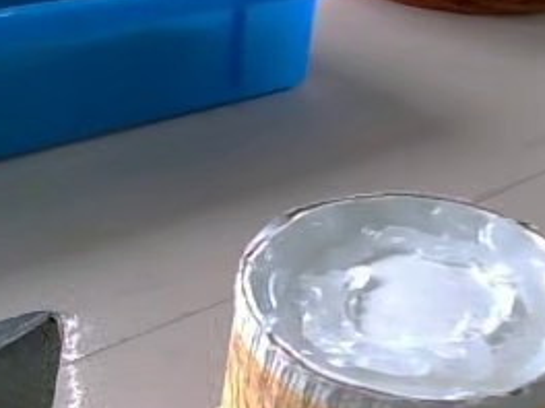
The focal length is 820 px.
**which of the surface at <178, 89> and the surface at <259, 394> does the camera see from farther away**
Looks like the surface at <178, 89>.

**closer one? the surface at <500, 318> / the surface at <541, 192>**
The surface at <500, 318> sits closer.

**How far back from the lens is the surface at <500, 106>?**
Depth: 387 millimetres.

